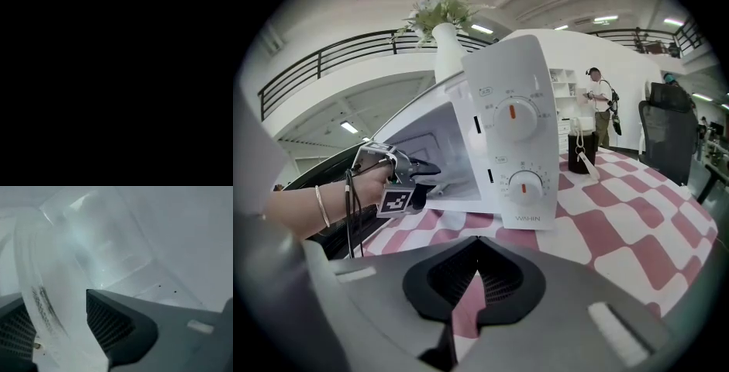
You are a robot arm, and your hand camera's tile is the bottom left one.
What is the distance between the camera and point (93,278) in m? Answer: Around 0.321 m.
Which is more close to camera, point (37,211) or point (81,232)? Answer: Point (37,211) is nearer.
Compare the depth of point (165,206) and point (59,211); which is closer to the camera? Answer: point (165,206)
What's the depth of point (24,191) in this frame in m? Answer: 0.108 m.
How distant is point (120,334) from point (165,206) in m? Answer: approx 0.153 m
